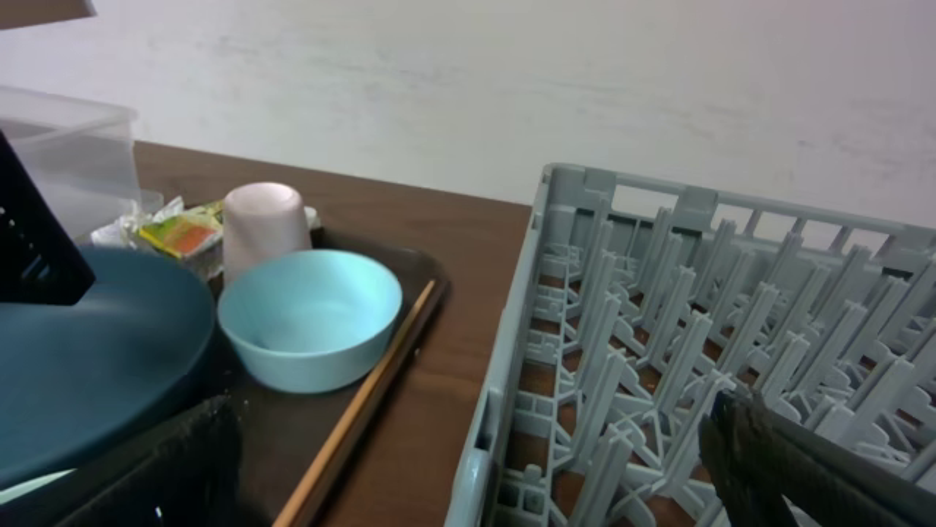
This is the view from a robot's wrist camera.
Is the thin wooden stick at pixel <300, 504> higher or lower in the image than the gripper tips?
lower
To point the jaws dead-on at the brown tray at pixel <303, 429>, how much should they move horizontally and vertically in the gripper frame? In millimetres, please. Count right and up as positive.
-96, -136
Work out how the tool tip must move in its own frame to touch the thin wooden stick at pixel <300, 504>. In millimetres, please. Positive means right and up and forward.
-83, -139, 93
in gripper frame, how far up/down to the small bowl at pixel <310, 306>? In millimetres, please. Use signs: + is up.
-116
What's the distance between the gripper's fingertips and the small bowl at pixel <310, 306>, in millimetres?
302
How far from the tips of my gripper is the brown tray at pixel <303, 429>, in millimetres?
218
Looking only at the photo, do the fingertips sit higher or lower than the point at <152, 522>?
higher
